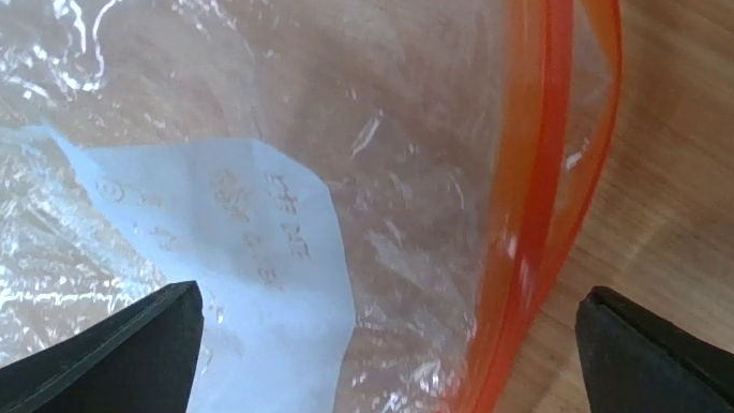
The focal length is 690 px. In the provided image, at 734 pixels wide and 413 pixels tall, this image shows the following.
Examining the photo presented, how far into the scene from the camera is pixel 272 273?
0.196m

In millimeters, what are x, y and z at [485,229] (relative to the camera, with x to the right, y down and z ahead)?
(30, 6, 171)

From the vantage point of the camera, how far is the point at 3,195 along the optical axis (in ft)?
0.734

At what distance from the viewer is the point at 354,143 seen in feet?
0.572

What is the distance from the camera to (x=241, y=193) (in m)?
0.191

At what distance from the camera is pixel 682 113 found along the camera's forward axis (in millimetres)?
145

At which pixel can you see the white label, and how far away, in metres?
(258, 322), 0.204 metres

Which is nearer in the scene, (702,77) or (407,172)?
(702,77)

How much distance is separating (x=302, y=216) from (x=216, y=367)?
0.062 metres

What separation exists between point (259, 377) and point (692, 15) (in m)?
0.153

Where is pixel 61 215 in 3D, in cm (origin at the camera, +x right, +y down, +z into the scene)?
(-9.5, 0.3, 21.8)

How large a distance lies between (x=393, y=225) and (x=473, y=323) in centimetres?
3.4

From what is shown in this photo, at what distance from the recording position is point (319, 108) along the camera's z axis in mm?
174

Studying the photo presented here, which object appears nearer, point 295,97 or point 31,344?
point 295,97

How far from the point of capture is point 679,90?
0.143 metres

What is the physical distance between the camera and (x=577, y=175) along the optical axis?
0.514ft

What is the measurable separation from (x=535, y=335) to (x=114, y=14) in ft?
0.454

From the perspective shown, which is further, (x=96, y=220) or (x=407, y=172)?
(x=96, y=220)
